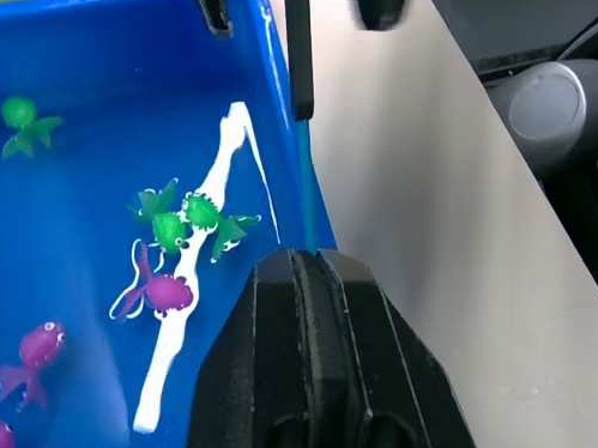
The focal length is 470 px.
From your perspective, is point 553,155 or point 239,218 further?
point 553,155

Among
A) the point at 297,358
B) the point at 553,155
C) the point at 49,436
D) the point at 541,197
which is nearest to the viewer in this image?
the point at 297,358

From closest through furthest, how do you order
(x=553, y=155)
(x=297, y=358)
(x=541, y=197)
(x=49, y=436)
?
(x=297, y=358), (x=49, y=436), (x=541, y=197), (x=553, y=155)

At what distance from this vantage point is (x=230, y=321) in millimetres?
70

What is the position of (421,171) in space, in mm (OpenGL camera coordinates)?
(71, 30, -278)

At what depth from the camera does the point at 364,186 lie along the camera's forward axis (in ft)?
0.89

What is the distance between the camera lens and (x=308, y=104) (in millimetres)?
96

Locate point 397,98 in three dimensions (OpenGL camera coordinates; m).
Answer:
(0.062, 0.080, -0.303)

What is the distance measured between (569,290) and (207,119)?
210 millimetres

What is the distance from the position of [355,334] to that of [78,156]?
0.742 ft

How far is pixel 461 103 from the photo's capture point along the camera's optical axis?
30.4 cm

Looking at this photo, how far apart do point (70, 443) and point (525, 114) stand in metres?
0.37

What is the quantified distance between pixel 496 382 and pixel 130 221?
195 mm

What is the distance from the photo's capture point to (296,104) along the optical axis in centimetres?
9.6

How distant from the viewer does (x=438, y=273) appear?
9.79 inches

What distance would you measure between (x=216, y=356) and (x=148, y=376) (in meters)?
0.15

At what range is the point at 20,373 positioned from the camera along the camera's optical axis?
0.652 ft

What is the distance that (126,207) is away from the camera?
0.23 m

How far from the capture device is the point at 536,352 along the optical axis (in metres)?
0.23

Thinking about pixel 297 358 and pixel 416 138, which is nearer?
pixel 297 358

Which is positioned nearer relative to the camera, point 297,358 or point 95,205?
point 297,358

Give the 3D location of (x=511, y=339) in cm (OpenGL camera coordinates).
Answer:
(10.6, -5.8, -23.3)

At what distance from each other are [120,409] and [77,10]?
179 mm
